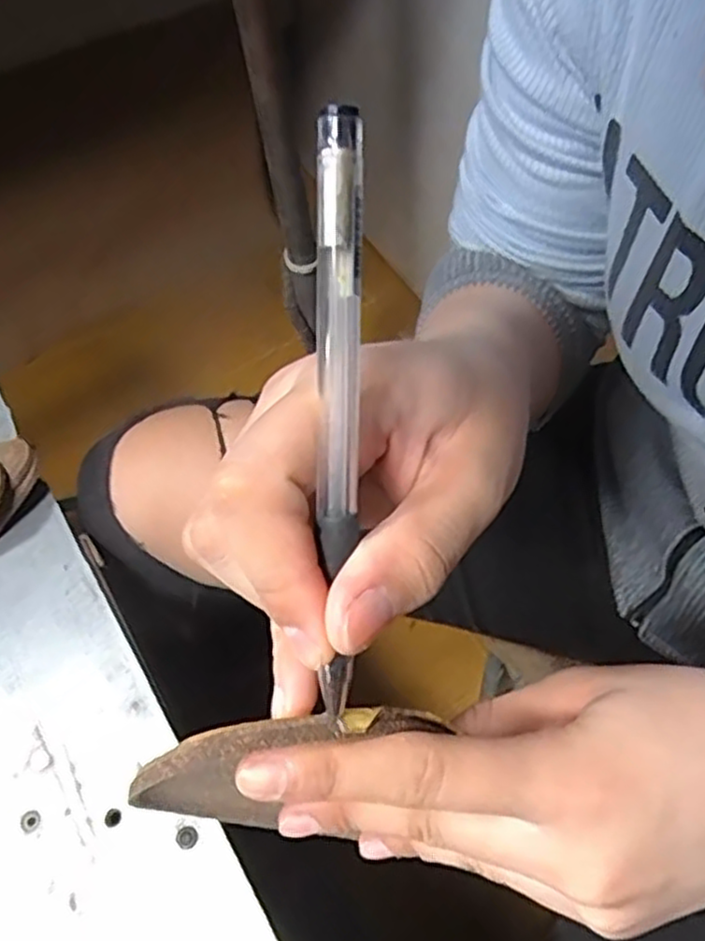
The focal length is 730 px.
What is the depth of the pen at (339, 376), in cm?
15.9
